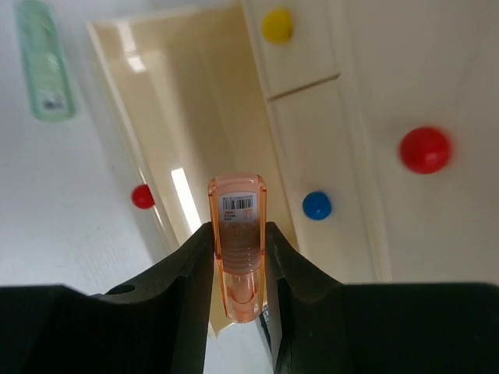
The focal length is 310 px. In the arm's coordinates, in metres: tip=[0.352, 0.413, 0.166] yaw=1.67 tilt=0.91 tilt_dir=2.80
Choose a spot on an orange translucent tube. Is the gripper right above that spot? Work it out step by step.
Orange translucent tube: at (238, 234)
Where the gripper would land: (240, 228)
Offset right in the image ≈ -0.008 m
Offset up in the image ≈ 0.001 m
Image right, in the arm's axes = (cos(yaw), sin(yaw)) = (cos(1.67), sin(1.67)) = (-0.099, 0.995)
Image up, in the arm's axes = (-sin(yaw), cos(yaw)) = (-0.995, -0.099)
Move = offset right × image right + offset up × image up = -0.008 × (-0.099, 0.995) + 0.001 × (-0.995, -0.099) = (0.000, -0.008) m
New position = tip + move = (0.352, 0.413) + (0.000, -0.008) = (0.352, 0.405) m
Length of the move = √(0.000² + (-0.008)²) = 0.008 m
Lined up (within 0.02 m)? 0.008 < 0.02, so yes
